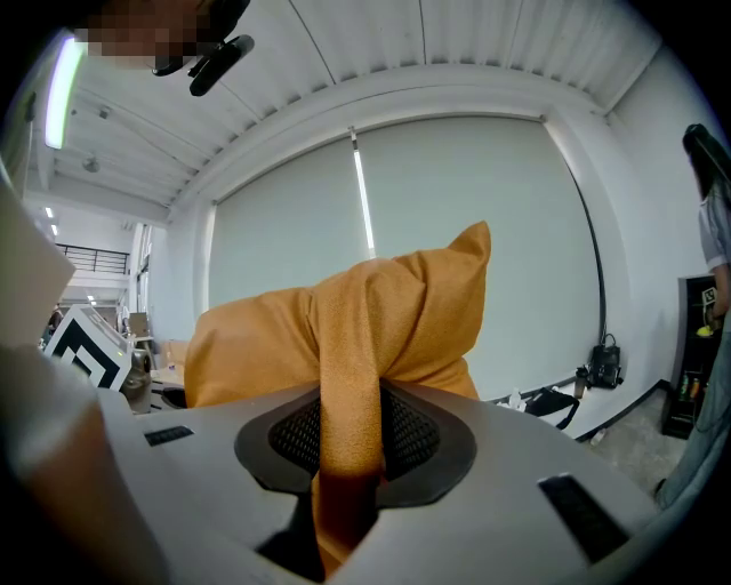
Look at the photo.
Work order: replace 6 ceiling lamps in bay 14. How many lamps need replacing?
6 ceiling lamps.
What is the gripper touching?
An orange cushion.
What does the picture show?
A wide-angle view of a white room with an orange cushion in front of large pale blinds, a person at the right edge, and bags by the wall.
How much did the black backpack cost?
Can't tell from the photo.
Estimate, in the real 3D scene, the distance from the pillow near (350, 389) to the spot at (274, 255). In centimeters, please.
136.6 centimeters
